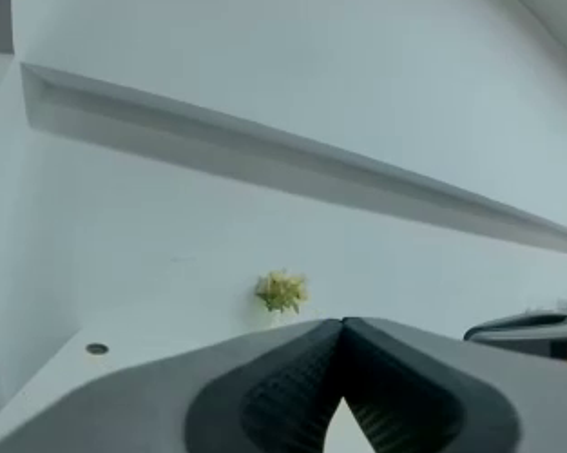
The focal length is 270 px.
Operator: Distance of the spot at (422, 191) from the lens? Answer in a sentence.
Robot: I'd estimate 1.070 metres.
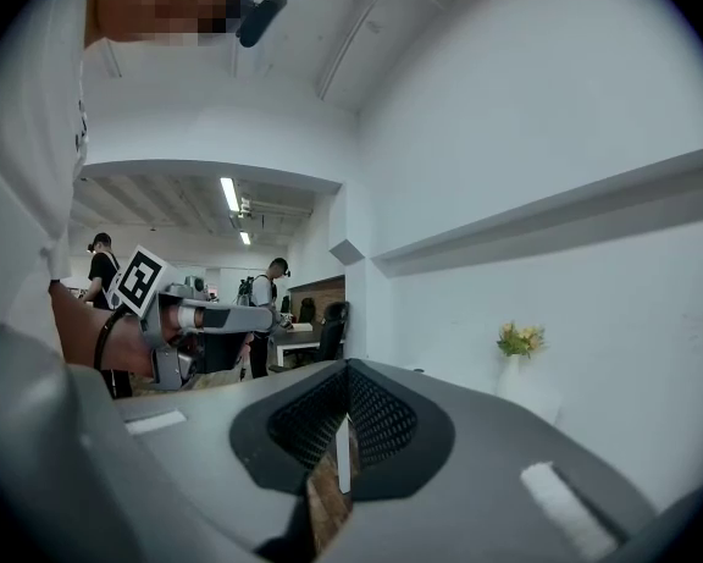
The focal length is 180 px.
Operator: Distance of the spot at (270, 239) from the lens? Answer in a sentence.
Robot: I'd estimate 5.401 metres.
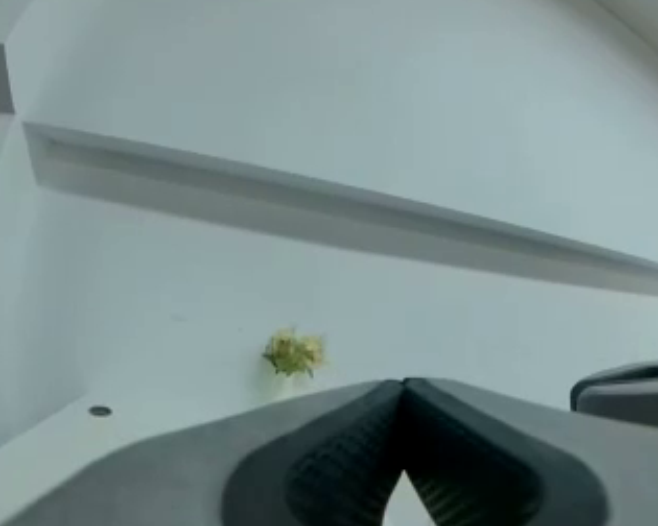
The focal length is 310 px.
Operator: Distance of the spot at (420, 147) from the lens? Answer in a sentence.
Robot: I'd estimate 0.881 metres.
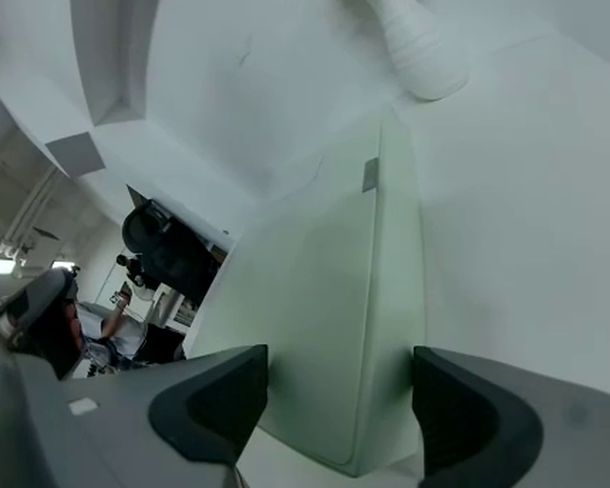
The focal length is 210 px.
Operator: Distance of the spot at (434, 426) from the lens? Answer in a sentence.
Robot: I'd estimate 0.053 metres.
